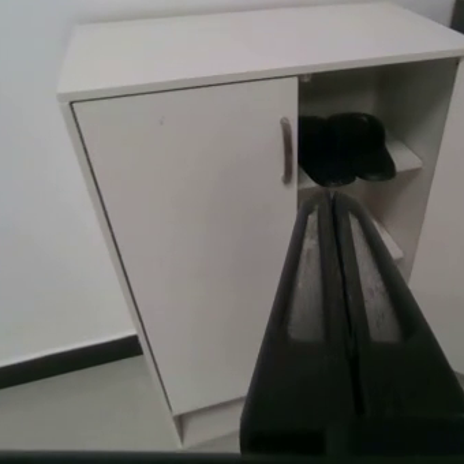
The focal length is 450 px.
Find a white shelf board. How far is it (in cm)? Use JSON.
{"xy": [149, 55], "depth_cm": 56.5}
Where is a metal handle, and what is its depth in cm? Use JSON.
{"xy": [285, 122], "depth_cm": 57.3}
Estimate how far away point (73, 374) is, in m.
1.104
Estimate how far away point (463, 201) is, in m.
0.752
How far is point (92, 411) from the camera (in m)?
1.048
